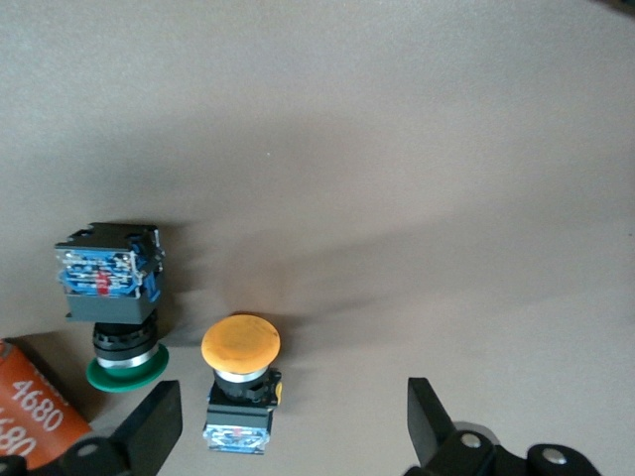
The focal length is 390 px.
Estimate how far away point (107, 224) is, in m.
0.185
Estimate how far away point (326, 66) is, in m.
0.156
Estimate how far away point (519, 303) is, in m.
0.207
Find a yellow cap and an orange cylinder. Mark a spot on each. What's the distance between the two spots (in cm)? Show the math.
Yellow cap: at (241, 344), depth ~ 18.9 cm
Orange cylinder: at (41, 425), depth ~ 20.8 cm
Gap across the image ~ 12.4 cm
Depth gap = 20.8 - 18.9 = 1.9 cm
Straight-line distance = sqrt(gap across the image**2 + depth gap**2) = sqrt(12.4**2 + 1.9**2) = 12.5 cm
